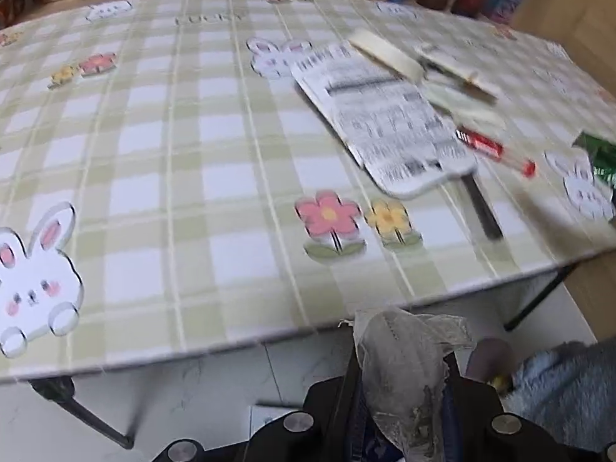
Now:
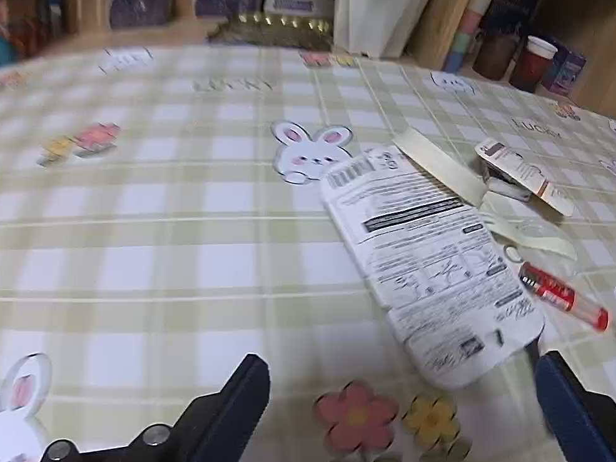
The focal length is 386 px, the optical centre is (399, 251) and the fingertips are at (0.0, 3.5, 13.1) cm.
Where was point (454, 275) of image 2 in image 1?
[399, 124]
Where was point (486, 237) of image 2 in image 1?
[424, 103]
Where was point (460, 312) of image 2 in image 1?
[405, 147]
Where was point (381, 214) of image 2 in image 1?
[339, 84]
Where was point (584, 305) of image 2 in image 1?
[512, 156]
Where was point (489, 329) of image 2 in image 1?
[430, 159]
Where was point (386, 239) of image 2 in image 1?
[343, 100]
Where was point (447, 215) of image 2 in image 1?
[391, 85]
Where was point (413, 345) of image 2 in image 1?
[370, 165]
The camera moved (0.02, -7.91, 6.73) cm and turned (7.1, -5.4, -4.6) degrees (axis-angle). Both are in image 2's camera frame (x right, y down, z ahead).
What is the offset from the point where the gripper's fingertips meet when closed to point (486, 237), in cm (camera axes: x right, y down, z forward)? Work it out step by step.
Match in image 1: (424, 103)
Lens distortion: too large to triangulate
Depth ≈ 27.4 cm
Right of the camera = (x - centre x) * depth / focal length = (486 - 399) * 27.4 / 386 = 6.2 cm
Down from the camera = (y - centre y) * depth / focal length = (237 - 251) * 27.4 / 386 = -1.0 cm
Offset = (right, down, depth) - fingertips = (6.2, -1.0, 27.4) - (0.0, 3.5, 13.1) = (6.2, -4.5, 14.3) cm
Would the fingertips close on that exact spot? no
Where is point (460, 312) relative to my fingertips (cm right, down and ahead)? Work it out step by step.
Match in image 1: (405, 147)
Lens distortion: small
Corrected for the turn = (405, 147) rotated by (-7.1, 5.4, 4.6) degrees = (447, 199)
Disparity in y = 199 - 312 = -113 px
Pixels from centre = 199 - 251 = -52 px
Depth = (focal length * move down - pixels from centre * move ahead) / disparity = (386 * (-7.91) - (-52) * 6.73) / (-113) = (-3053.26 - (-349.96)) / (-113) = -2703.3 / (-113) = 23.9 cm
Right of the camera = (x - centre x) * depth / focal length = (460 - 399) * 23.9 / 386 = 3.8 cm
Down from the camera = (y - centre y) * depth / focal length = (312 - 251) * 23.9 / 386 = 3.8 cm
Offset = (right, down, depth) - fingertips = (3.8, 3.8, 23.9) - (0.0, 3.5, 13.1) = (3.8, 0.3, 10.8) cm
Would the fingertips close on that exact spot? no
